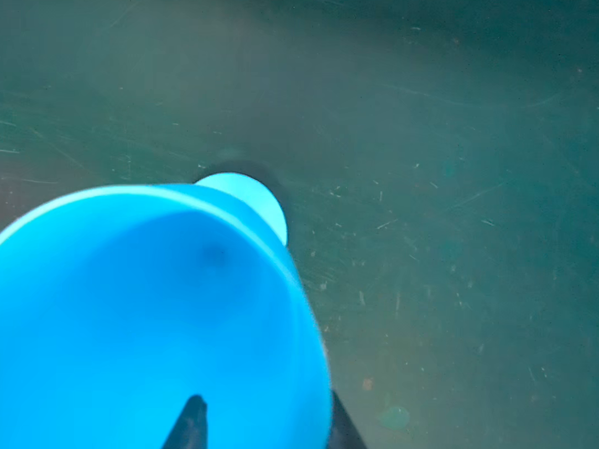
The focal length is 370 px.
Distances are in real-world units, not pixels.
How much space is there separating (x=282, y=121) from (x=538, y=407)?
0.252m

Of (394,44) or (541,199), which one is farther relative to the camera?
(541,199)

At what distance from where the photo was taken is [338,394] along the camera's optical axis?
26.2cm

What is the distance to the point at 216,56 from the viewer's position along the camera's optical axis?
231 mm

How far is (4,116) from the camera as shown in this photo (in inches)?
8.34

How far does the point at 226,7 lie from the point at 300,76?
63 millimetres

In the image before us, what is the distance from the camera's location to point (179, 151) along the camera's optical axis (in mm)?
232

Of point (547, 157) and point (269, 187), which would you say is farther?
point (547, 157)

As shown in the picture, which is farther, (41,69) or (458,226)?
(458,226)

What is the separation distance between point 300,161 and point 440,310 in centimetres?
13.3

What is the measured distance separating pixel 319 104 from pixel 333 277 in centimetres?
10.8

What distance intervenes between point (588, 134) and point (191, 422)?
308 millimetres

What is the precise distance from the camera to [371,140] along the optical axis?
25.2cm

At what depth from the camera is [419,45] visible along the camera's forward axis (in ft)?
0.829

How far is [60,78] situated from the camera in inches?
8.49

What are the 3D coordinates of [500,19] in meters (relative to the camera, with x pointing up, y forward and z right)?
(0.129, 0.260, 0.133)

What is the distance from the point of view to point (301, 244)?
250 mm

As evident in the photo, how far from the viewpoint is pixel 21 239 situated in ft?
0.257

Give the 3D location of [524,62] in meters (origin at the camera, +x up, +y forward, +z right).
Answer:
(0.103, 0.265, 0.149)

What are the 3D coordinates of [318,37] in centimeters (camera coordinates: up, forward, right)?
(11.6, 24.1, 1.1)

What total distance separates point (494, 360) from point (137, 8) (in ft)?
1.057
